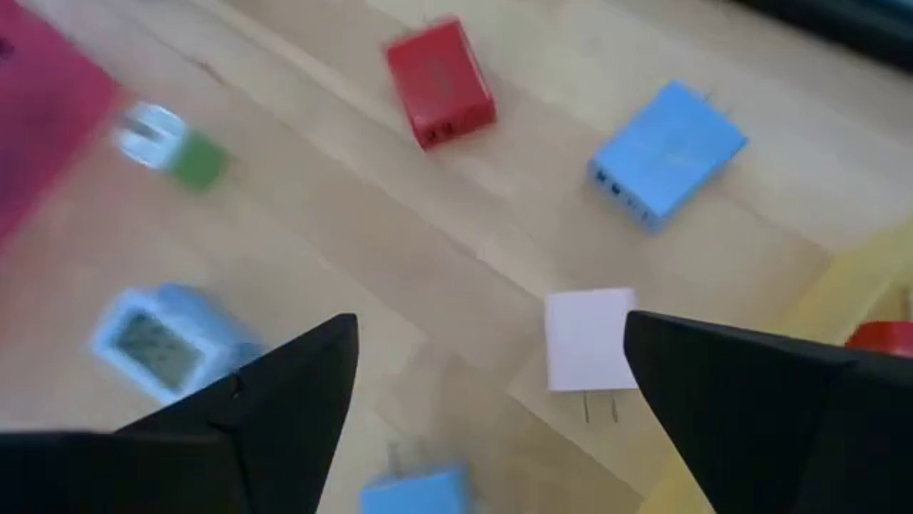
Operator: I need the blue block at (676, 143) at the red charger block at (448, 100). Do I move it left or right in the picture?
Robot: left
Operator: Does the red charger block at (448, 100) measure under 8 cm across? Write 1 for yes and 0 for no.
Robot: 1
